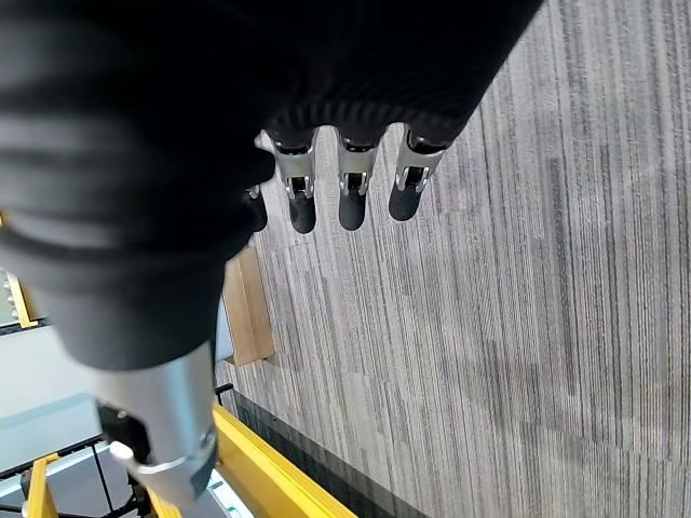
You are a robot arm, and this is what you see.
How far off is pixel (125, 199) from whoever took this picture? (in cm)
4.8 cm
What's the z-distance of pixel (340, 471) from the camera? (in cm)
115.3 cm
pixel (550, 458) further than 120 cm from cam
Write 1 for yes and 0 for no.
0
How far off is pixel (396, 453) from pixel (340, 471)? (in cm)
33.1 cm
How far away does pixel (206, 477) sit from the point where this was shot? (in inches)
3.3 in
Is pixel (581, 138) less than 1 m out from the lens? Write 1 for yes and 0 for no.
1
